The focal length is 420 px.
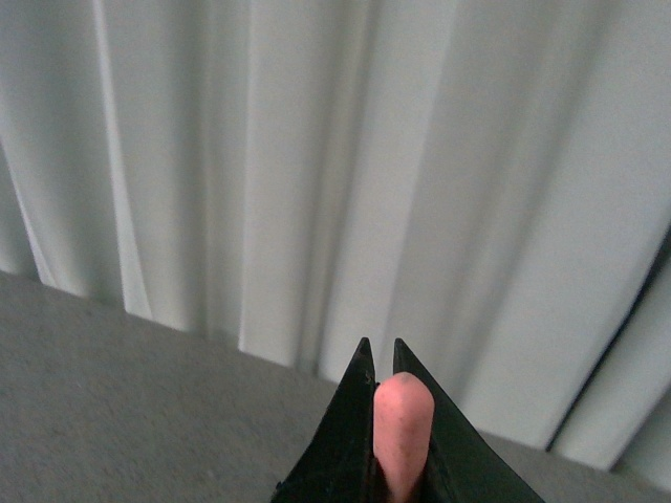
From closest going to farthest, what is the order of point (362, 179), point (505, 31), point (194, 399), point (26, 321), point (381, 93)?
point (505, 31)
point (381, 93)
point (362, 179)
point (194, 399)
point (26, 321)

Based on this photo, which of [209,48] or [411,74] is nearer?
[411,74]

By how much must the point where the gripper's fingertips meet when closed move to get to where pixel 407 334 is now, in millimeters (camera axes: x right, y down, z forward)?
(78, 71, 403)

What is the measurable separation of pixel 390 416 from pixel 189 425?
1.582 ft

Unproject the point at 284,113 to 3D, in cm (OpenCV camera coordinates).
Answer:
(-5.1, -14.2, 41.2)

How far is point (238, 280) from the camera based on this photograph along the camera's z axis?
0.553 meters

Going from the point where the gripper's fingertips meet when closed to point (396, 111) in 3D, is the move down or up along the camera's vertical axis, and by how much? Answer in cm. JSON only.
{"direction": "up", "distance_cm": 15.7}

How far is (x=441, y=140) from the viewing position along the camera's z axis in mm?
377

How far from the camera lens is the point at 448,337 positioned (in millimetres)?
522

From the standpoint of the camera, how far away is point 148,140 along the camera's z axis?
47.2cm

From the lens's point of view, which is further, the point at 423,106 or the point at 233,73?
the point at 233,73

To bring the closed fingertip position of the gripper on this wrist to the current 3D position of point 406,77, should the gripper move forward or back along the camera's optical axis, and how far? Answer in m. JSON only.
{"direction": "forward", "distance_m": 0.270}

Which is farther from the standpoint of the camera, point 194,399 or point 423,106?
point 194,399

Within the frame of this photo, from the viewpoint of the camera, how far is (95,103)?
0.499 m

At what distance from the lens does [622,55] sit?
0.324m

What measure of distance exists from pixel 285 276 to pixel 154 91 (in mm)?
252

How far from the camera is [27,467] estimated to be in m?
0.417

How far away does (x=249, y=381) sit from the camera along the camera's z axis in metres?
0.549

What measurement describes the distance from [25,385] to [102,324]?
0.123 metres

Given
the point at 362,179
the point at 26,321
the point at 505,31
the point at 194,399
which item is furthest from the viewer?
the point at 26,321

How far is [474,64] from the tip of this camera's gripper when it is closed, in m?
0.330

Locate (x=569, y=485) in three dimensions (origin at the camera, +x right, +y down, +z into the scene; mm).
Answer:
(272, 266, 481)

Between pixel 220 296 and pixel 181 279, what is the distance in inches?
2.82

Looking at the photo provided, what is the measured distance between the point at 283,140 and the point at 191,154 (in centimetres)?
14.7

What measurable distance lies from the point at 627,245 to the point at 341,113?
0.301 metres

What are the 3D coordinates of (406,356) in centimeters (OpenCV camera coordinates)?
(1.6, 2.2, 9.2)

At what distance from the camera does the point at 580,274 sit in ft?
1.319
